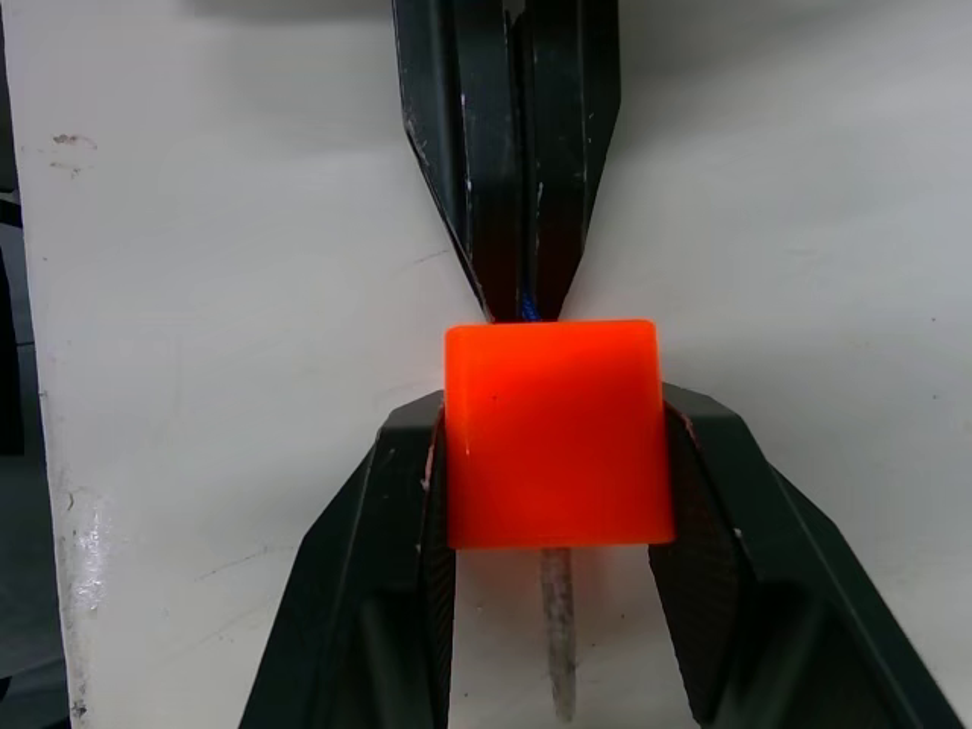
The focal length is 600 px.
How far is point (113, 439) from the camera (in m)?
0.100
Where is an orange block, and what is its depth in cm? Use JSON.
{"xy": [555, 416], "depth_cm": 7.9}
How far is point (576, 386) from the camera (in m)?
0.080
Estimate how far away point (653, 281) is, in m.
0.107
